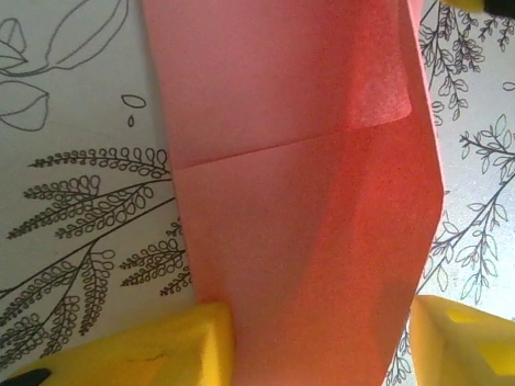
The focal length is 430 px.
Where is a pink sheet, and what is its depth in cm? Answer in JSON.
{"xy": [303, 148], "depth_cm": 9.6}
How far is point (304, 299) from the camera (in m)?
0.099
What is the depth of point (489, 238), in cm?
12.3
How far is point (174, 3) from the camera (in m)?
0.086
